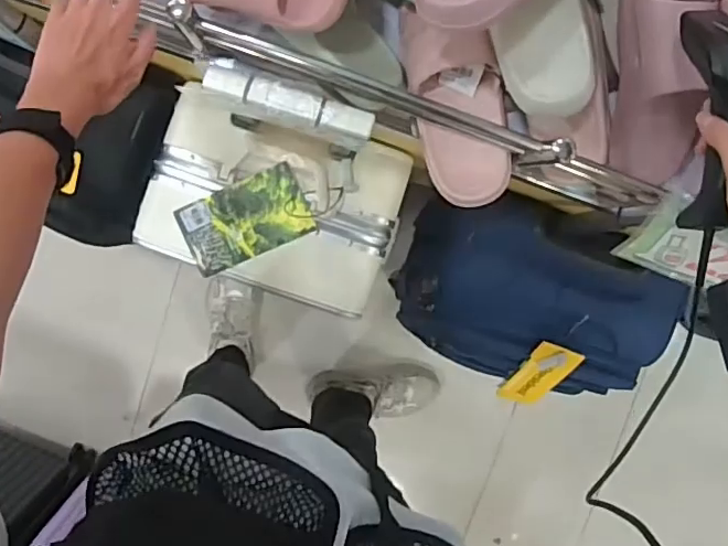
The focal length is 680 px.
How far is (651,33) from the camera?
1.767 feet

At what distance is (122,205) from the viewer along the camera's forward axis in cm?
90.2

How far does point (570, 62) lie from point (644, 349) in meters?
0.514

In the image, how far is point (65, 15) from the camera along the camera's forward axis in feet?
1.592

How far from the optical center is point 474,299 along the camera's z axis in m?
0.932

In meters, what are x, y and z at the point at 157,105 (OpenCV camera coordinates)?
(-0.281, -0.222, 0.871)

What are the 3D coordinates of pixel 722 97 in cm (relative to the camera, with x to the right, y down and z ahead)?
(25.7, -11.7, 42.4)

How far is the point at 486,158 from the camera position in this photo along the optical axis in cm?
67.3

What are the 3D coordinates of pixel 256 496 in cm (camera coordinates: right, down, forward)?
(-8.0, 17.1, 49.1)

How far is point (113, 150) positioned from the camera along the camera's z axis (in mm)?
868

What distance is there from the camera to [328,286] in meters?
0.917

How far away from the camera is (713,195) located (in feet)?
1.471

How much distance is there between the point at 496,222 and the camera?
91.4 centimetres
